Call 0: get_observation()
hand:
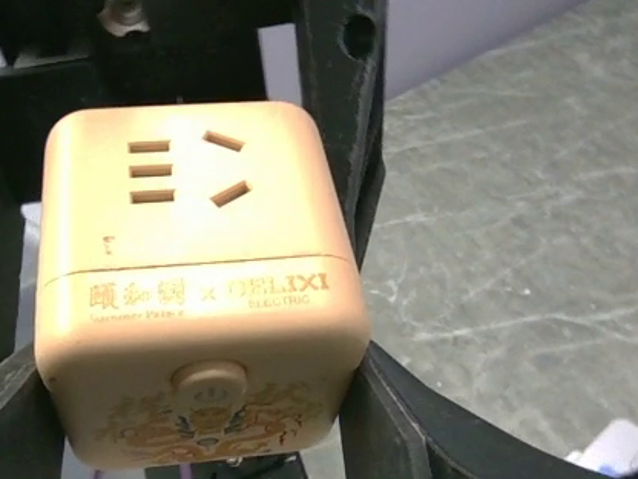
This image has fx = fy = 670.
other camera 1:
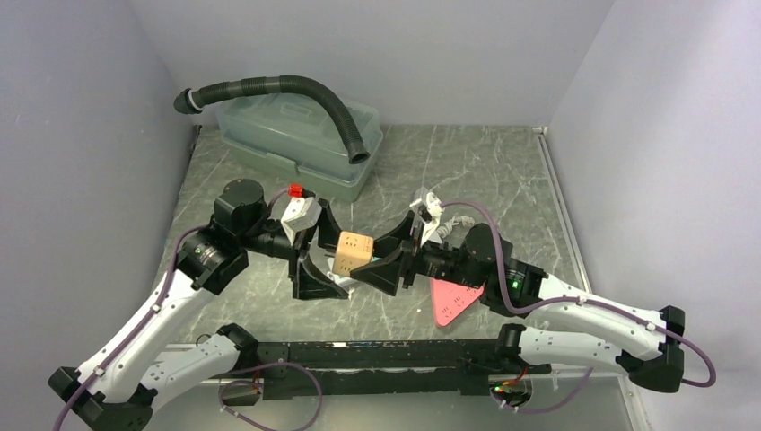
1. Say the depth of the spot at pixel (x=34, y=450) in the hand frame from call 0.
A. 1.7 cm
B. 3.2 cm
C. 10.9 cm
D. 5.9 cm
C
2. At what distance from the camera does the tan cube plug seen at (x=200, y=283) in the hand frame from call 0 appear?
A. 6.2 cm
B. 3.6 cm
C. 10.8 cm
C
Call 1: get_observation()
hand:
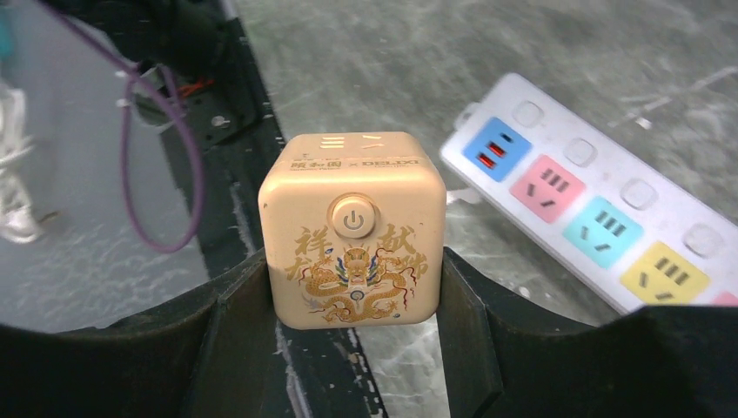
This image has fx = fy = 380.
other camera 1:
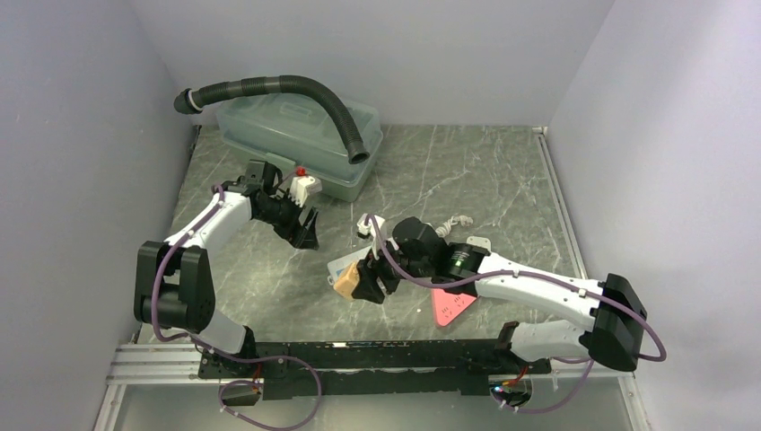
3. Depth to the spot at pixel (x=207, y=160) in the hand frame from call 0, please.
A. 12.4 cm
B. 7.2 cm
A
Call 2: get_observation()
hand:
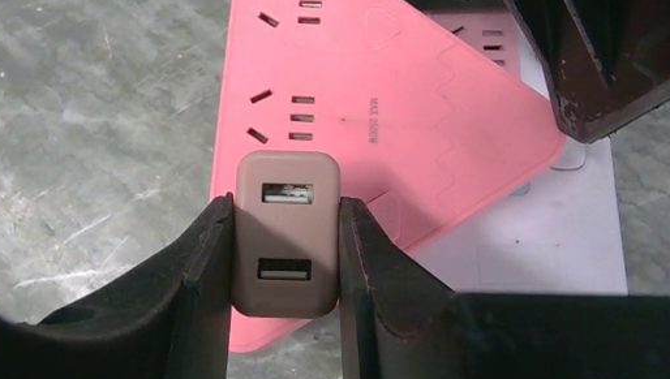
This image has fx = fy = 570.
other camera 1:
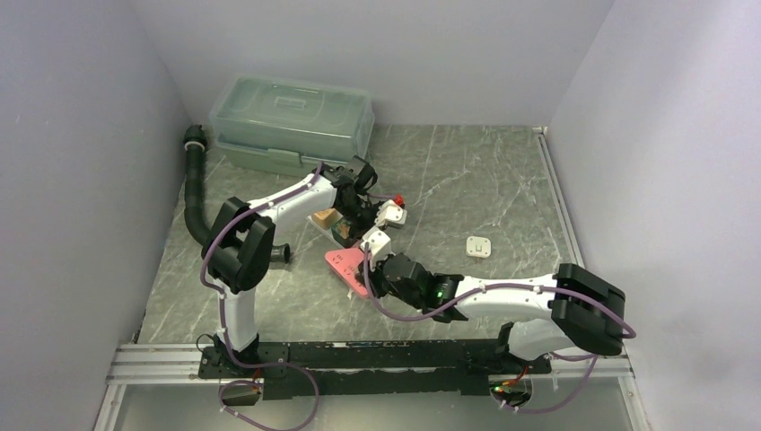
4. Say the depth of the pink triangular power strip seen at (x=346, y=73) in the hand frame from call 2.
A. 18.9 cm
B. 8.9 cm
A
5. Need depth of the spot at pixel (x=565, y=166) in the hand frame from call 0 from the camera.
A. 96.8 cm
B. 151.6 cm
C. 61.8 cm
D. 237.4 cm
C
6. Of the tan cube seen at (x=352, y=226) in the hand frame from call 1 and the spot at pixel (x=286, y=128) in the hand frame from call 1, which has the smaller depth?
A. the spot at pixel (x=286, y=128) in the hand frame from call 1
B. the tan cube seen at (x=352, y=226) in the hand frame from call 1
B
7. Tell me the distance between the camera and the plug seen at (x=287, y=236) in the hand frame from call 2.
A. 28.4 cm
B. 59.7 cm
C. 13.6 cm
C
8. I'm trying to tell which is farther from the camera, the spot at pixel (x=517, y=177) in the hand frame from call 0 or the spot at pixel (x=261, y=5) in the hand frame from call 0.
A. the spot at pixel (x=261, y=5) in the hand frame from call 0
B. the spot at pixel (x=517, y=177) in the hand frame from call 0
B
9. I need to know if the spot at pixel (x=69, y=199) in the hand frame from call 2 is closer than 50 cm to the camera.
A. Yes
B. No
A
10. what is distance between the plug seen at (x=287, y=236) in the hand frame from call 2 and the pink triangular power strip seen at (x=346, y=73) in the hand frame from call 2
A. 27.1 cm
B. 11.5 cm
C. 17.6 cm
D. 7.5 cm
D
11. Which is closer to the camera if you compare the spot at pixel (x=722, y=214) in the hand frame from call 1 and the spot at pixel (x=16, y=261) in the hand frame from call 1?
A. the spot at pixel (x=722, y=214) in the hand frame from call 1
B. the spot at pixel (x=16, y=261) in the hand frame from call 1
A
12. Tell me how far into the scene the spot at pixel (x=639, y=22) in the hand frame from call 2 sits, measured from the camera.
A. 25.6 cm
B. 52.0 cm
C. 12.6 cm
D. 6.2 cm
C
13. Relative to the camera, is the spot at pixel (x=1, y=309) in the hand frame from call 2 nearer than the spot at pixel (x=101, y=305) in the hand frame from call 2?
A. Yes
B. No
B
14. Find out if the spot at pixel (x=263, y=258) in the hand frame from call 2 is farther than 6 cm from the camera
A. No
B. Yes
B
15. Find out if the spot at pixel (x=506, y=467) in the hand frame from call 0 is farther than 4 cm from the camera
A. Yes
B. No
A
